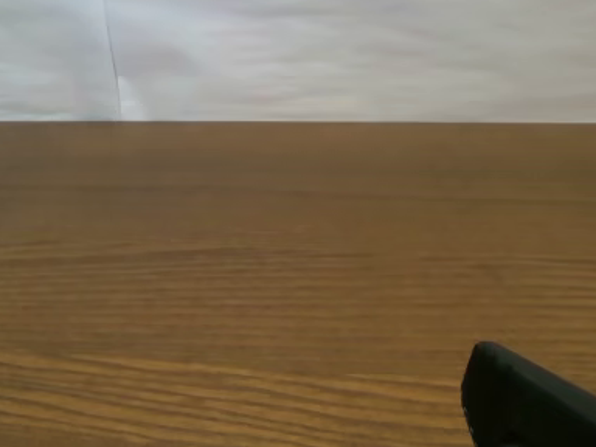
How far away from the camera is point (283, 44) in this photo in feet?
1.89

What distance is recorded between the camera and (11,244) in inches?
16.00

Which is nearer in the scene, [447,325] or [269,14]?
[447,325]

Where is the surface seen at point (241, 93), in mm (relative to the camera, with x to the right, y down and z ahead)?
(-70, -158, 610)

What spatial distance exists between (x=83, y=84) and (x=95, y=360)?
420 mm

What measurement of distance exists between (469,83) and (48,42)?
49.7 cm

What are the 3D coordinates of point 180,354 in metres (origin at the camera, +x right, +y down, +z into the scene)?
(-0.076, 0.084, 0.319)

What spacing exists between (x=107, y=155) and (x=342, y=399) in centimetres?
38.5

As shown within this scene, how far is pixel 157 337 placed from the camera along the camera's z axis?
329mm

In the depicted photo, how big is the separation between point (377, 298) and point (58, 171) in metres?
0.36

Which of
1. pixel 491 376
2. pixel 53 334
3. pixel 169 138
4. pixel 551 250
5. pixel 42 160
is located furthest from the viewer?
pixel 169 138

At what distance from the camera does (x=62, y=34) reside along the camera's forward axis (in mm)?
568

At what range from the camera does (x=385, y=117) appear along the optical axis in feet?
2.05

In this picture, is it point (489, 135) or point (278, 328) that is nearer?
point (278, 328)

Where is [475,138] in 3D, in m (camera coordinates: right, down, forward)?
(0.193, -0.094, 0.593)

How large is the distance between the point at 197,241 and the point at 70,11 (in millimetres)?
347

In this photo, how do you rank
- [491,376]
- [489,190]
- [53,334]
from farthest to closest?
[489,190]
[53,334]
[491,376]

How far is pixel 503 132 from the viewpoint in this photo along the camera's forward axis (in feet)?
1.99

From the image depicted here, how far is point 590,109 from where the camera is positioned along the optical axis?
62.0 cm

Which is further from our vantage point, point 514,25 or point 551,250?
point 514,25

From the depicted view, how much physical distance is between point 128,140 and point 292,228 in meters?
0.26

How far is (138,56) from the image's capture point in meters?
0.58

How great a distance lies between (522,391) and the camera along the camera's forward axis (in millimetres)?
86
